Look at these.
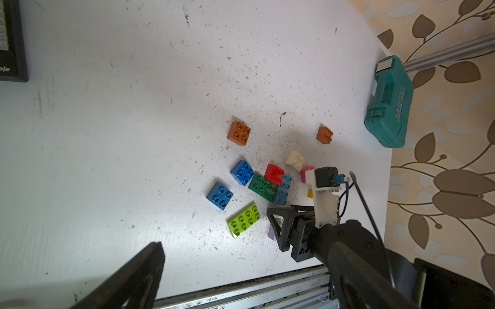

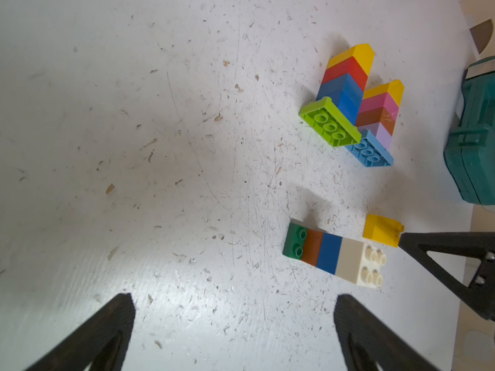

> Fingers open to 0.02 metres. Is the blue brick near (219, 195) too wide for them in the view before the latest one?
Yes.
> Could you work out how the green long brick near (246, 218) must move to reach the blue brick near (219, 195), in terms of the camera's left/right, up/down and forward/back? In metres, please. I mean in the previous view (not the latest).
0.045 metres to the left, 0.048 metres up, 0.038 metres back.
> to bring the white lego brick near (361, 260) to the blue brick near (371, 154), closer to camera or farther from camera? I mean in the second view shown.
Farther.
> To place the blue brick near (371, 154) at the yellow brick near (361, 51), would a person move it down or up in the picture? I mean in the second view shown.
Up.
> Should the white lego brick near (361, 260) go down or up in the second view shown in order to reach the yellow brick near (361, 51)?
Up.
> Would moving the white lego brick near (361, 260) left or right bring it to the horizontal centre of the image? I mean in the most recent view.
Left.
